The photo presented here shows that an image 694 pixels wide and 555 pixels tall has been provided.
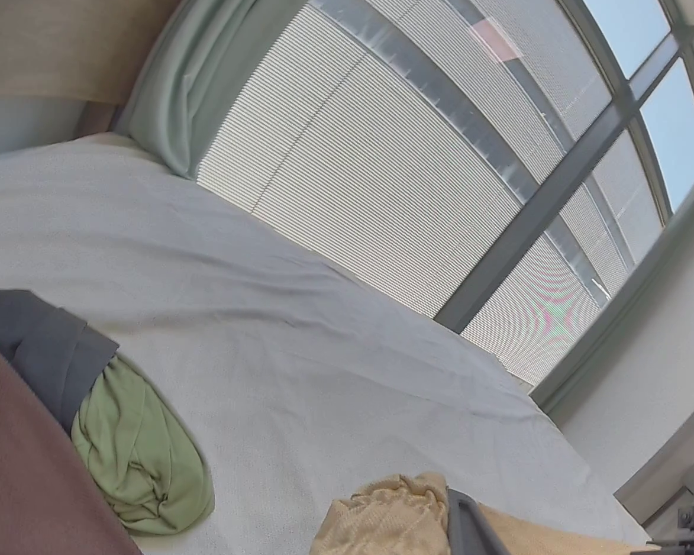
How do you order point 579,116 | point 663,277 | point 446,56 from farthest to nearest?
point 663,277, point 579,116, point 446,56

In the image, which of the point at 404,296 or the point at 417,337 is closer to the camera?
the point at 417,337

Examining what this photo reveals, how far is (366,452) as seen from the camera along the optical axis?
0.363 metres

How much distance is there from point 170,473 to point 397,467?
287mm

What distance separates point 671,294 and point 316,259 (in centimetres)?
224.8

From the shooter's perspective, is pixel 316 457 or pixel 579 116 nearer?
pixel 316 457

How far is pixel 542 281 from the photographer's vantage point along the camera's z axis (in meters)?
1.467

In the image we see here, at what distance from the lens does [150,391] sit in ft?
0.830

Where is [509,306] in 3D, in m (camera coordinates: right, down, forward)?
(0.863, 0.138, 1.485)

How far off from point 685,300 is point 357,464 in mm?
2350

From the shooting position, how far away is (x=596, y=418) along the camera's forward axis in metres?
1.407

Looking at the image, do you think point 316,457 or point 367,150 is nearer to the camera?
point 316,457

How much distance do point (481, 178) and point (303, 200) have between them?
0.784m

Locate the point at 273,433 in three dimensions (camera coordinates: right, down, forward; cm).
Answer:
(-9.0, 16.8, 32.0)

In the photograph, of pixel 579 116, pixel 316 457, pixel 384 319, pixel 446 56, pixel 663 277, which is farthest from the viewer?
pixel 663 277

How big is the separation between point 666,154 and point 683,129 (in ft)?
1.068

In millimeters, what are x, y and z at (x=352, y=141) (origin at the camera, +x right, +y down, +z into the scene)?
(4, -509, 1143)

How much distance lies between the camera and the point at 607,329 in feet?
4.909

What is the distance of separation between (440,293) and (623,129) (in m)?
1.350

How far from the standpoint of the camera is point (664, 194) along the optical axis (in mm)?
1406

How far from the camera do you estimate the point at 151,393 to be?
0.252 metres

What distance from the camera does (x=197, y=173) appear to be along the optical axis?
104.0 centimetres

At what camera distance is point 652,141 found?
1.263 m
